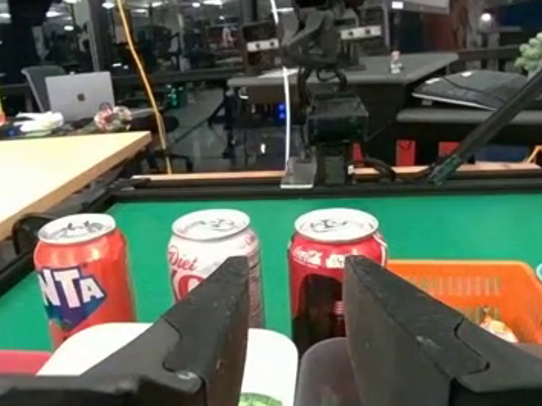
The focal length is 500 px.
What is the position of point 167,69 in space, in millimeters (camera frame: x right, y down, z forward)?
(-791, -1011, 3694)

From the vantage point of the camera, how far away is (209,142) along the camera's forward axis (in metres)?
3.936

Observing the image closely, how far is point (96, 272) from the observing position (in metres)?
0.332

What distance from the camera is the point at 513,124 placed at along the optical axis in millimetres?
969

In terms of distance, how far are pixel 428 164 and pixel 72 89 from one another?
184.7 centimetres

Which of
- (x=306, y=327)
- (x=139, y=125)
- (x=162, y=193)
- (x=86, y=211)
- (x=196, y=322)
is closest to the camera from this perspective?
(x=196, y=322)

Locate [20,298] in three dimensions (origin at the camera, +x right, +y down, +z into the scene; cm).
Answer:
(-26.7, 10.1, 50.8)

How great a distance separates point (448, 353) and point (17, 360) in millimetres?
308

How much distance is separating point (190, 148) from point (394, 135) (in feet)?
9.754

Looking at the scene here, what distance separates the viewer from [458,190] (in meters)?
0.742

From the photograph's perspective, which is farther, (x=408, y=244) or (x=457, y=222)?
(x=457, y=222)

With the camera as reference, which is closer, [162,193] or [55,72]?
[162,193]

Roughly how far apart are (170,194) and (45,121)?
5.420 ft

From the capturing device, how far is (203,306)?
0.082m

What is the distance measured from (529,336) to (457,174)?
450 millimetres

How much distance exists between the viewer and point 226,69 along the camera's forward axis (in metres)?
3.731

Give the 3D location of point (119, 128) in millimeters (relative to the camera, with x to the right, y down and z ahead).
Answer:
(-650, -317, 2080)

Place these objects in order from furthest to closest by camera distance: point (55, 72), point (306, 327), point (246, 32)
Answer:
point (55, 72) > point (246, 32) > point (306, 327)

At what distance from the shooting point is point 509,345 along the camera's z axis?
0.229ft

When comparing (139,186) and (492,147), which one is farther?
(492,147)

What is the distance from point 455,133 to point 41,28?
10.963 ft

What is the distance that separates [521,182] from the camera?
0.744m

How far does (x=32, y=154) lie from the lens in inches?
43.47
